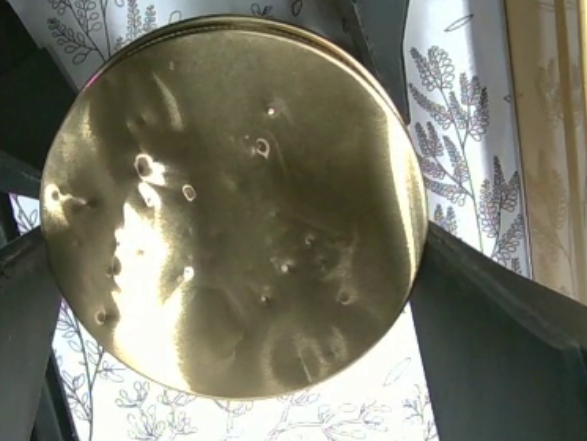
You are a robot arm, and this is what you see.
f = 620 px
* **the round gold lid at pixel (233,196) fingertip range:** 2.6 centimetres
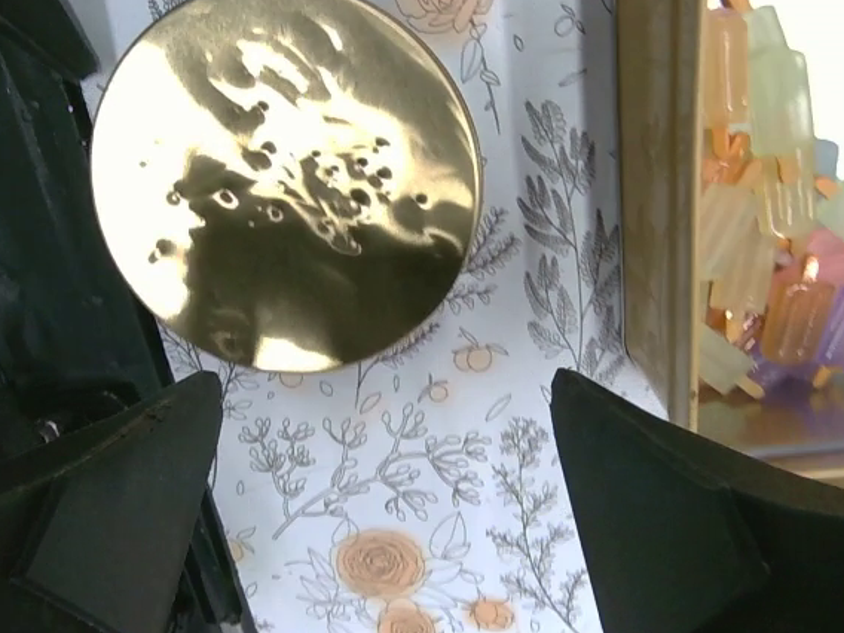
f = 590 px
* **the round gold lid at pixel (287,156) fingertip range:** 6.1 centimetres
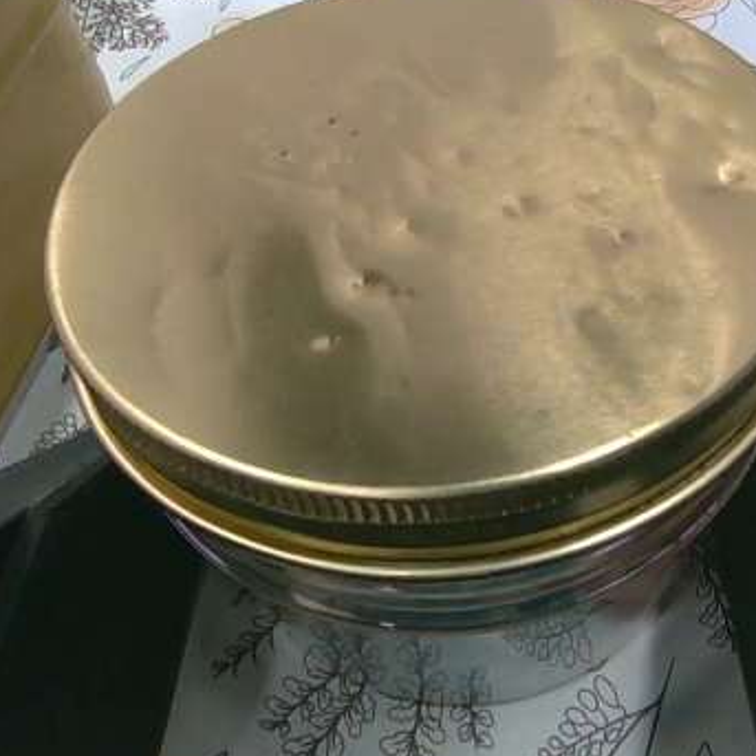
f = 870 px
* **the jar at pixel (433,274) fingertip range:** 6.8 centimetres
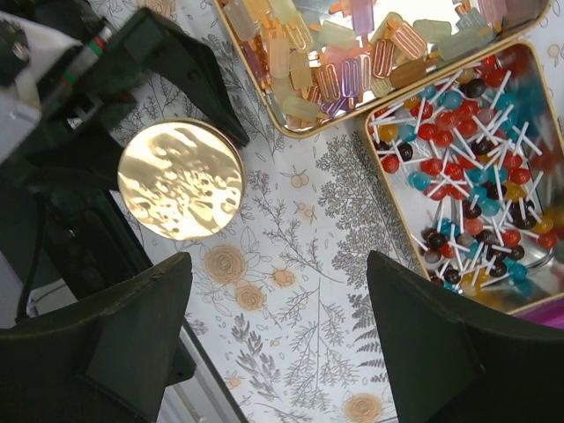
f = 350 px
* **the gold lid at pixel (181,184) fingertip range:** 10.8 centimetres
